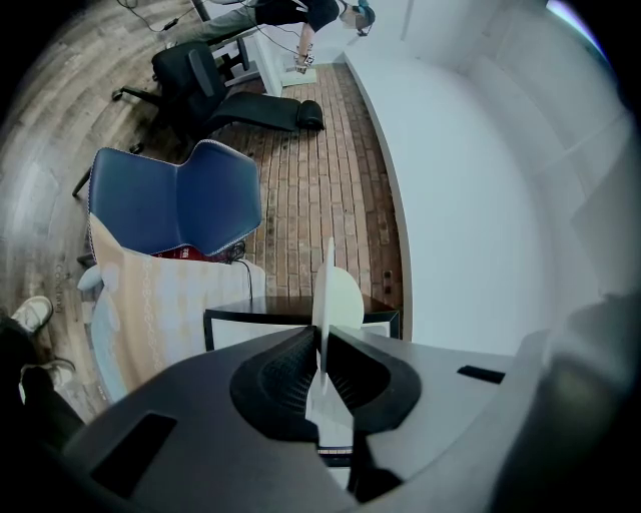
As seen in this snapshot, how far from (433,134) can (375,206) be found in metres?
0.617

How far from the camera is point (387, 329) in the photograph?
0.278 meters

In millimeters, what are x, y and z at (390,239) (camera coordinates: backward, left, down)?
(-711, -350, -67)

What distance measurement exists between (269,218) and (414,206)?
0.703 metres

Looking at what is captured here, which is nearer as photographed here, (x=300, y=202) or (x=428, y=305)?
(x=428, y=305)

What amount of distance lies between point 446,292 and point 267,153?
1220mm

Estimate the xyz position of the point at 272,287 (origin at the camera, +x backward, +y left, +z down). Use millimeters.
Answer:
(-718, 233, 167)

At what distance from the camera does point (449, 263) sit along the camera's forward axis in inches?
21.46

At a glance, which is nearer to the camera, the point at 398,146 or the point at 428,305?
the point at 428,305

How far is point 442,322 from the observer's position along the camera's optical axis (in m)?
0.516

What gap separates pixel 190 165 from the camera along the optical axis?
16.37 inches

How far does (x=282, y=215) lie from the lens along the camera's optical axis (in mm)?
762

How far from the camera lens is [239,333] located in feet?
0.993

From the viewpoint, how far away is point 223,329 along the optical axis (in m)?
0.306

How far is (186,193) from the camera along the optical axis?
44.0cm

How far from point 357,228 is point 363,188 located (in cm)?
23.1

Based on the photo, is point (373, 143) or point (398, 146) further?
point (373, 143)

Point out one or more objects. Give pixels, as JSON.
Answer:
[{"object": "plate", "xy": [325, 287]}]
